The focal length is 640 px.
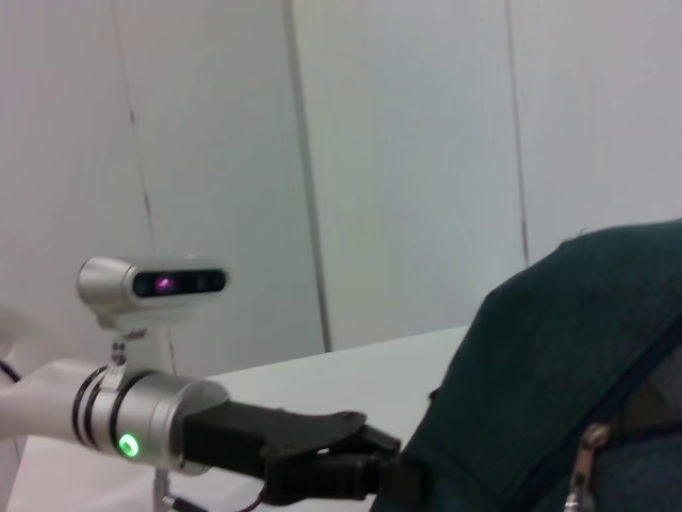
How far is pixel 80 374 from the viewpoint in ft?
1.402

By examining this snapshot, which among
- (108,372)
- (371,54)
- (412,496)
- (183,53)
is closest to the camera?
(412,496)

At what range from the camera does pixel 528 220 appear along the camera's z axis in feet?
2.514

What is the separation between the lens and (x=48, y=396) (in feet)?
1.393

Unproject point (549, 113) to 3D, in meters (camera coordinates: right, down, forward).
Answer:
(0.216, -0.155, 0.695)

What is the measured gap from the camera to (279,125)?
1.431 m

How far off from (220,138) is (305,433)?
1.129 metres

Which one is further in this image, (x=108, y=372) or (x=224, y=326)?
(x=224, y=326)

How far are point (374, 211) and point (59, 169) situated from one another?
25.98 inches

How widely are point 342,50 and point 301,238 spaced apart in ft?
1.606

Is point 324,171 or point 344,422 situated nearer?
point 344,422

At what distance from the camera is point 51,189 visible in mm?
1318

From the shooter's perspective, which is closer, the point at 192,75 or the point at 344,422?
the point at 344,422

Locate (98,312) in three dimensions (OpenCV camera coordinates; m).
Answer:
(-0.154, 0.033, 0.401)

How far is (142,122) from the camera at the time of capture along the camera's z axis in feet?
4.417

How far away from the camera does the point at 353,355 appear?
86.0cm

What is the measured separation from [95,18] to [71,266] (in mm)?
501

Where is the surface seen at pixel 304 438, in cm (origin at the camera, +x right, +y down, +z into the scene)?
(-2.4, 9.8, 35.3)

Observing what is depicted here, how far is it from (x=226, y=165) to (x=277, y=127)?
0.142m

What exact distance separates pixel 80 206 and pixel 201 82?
36.0 centimetres

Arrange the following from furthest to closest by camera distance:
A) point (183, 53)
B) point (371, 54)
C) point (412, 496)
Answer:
point (183, 53)
point (371, 54)
point (412, 496)

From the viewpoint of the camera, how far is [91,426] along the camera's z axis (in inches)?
15.98

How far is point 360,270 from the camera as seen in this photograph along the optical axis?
125.7 centimetres
